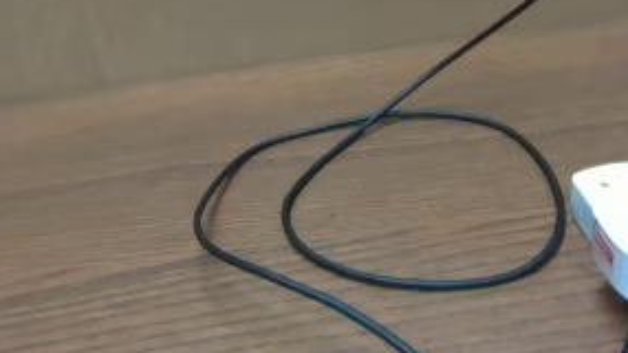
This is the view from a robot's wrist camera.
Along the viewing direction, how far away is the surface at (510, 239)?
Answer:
39.1 cm.
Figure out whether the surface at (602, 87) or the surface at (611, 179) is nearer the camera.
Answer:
The surface at (611, 179).
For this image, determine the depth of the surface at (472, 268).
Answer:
37.7 cm.
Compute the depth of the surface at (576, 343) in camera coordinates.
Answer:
33.0 cm.
